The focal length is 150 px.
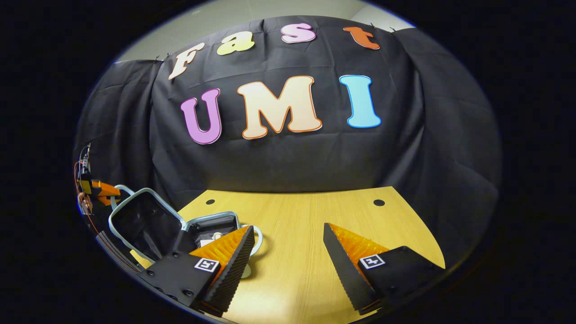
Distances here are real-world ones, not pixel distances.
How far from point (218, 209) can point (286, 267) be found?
47.9cm

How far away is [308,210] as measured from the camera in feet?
1.96

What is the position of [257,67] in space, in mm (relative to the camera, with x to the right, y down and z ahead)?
(-159, -587, 569)

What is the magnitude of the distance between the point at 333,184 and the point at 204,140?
28.35 inches

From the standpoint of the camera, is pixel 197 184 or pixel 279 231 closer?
pixel 279 231

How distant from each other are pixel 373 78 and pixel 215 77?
0.86 metres

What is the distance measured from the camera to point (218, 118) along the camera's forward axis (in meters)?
0.61

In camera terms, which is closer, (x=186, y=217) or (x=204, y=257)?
(x=204, y=257)

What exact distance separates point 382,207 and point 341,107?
555mm

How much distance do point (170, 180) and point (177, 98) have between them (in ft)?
2.12

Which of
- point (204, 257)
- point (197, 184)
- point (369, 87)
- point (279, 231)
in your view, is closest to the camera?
point (204, 257)

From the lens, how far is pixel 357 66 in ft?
1.73

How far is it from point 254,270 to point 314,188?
1.719 ft

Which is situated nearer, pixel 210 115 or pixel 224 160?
pixel 210 115

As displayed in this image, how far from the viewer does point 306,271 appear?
29.9cm

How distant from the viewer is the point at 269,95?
60.1cm

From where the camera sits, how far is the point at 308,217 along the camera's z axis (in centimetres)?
55.5

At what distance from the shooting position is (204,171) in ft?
2.44

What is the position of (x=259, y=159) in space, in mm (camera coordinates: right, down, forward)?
(-140, -36, 694)

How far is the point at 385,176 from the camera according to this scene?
0.67 meters

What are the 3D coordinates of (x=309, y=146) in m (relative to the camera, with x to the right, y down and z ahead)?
(0.098, -0.104, 0.651)

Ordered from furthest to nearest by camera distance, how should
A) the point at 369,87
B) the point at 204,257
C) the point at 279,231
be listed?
1. the point at 369,87
2. the point at 279,231
3. the point at 204,257

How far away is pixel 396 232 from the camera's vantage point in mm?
355
